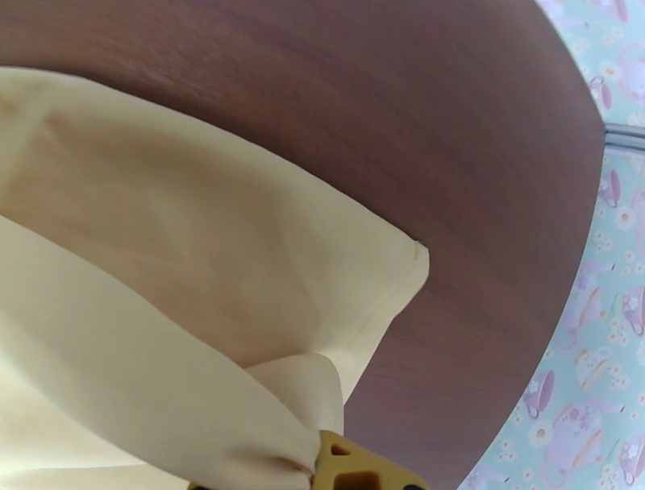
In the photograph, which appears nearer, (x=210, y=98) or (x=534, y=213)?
(x=210, y=98)

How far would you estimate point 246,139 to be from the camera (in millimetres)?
143

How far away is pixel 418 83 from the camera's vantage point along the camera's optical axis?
0.552 feet

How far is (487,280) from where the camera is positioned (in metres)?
0.235

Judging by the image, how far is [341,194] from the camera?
16.5 cm

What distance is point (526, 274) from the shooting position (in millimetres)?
260

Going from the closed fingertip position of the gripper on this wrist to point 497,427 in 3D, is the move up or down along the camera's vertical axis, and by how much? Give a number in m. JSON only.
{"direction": "down", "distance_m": 0.146}

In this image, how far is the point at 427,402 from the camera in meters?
0.248

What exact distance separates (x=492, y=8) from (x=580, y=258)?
30.4 cm

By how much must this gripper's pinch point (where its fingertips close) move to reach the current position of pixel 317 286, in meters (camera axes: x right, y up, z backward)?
(-0.001, 0.039, -0.082)

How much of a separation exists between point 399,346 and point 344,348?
0.047m

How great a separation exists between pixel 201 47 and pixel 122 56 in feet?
0.123

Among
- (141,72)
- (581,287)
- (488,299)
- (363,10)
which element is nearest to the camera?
(141,72)

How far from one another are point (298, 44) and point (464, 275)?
18.2cm

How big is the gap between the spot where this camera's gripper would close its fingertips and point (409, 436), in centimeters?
20.6

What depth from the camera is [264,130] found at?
0.145 m

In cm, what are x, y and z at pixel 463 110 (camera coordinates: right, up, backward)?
(9.7, 10.2, -18.6)

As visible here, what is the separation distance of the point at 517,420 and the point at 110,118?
507 millimetres

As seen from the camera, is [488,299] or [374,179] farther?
[488,299]

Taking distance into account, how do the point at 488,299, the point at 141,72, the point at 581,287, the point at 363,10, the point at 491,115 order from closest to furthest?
the point at 141,72, the point at 363,10, the point at 491,115, the point at 488,299, the point at 581,287

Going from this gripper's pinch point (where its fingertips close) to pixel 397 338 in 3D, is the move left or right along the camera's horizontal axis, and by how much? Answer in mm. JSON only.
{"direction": "right", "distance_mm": 52}

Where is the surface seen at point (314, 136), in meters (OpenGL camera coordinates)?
(0.000, 0.062, -0.155)

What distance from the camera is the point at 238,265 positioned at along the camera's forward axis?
0.154m

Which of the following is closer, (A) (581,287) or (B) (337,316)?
(B) (337,316)

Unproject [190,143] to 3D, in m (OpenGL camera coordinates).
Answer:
(-0.052, 0.052, -0.129)

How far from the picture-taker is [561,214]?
26.8 cm

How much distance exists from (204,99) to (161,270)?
0.256 feet
